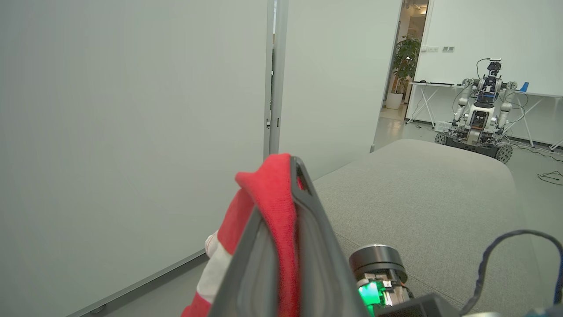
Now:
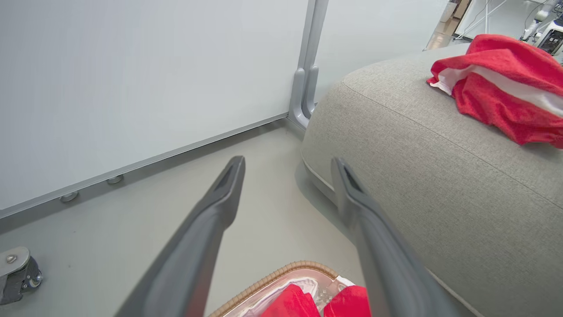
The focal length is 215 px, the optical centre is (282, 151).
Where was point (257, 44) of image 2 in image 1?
[225, 177]
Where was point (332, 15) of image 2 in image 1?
[283, 144]
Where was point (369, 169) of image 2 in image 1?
hidden
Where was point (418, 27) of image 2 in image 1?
[359, 133]
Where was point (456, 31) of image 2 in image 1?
[406, 116]
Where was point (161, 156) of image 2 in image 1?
[143, 281]
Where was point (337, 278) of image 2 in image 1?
out of view
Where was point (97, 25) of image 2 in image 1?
[104, 190]
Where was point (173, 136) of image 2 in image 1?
[155, 261]
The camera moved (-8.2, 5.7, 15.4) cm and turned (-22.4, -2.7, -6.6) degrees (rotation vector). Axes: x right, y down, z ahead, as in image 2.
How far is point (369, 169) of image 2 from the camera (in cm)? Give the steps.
In image 1: hidden, so can't triangulate
Depth ≈ 39.1 cm
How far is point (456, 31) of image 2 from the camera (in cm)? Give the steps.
In image 1: (406, 116)
Lens distortion: too large to triangulate
Depth ≈ 316.4 cm
